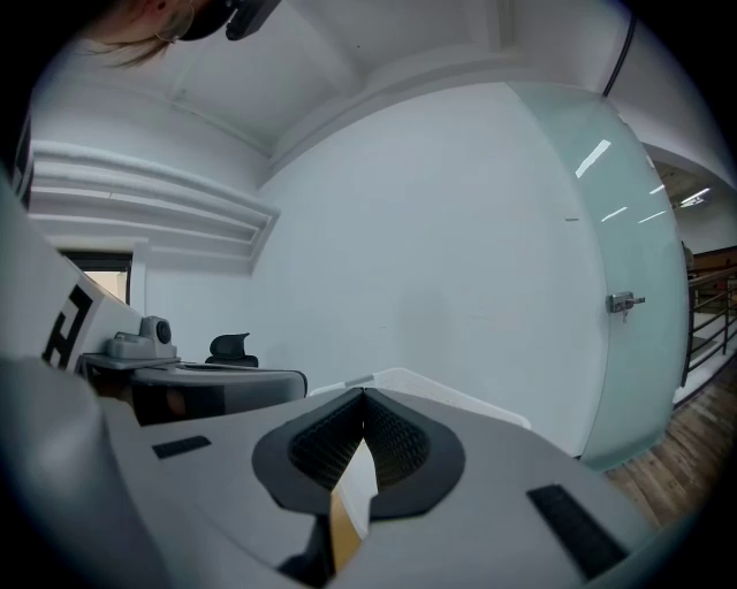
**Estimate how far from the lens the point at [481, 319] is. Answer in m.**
0.716

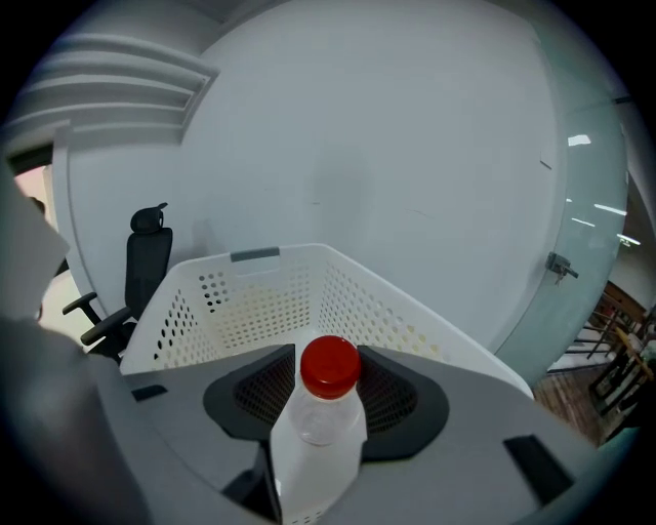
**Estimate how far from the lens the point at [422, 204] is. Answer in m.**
0.530

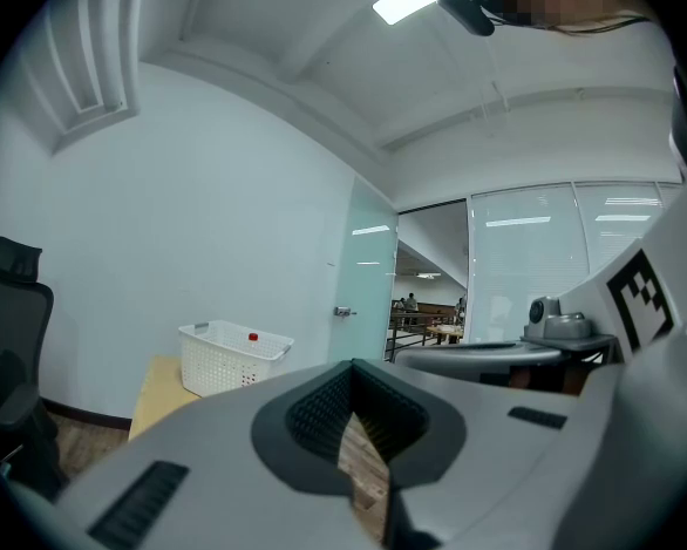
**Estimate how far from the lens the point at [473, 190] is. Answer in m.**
1.602

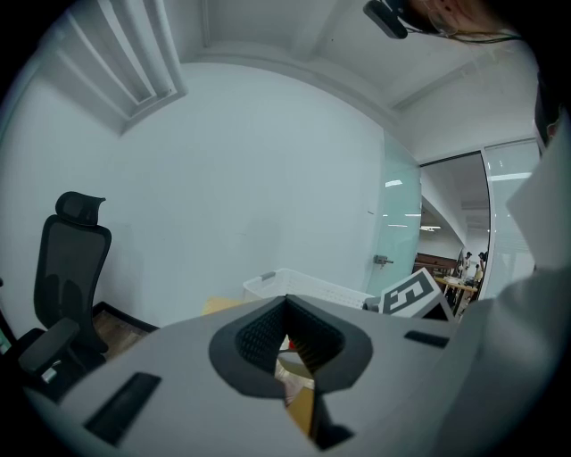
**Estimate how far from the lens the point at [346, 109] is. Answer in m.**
1.044

